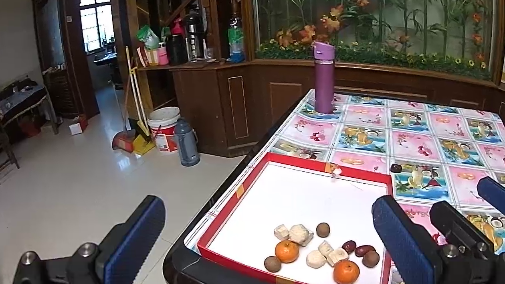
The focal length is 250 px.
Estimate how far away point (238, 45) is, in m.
1.623
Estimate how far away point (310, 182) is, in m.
0.463
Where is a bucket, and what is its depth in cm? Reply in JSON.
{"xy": [162, 119], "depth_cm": 190.6}
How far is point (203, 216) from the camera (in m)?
0.405
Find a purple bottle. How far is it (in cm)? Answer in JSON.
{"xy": [322, 51], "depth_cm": 68.8}
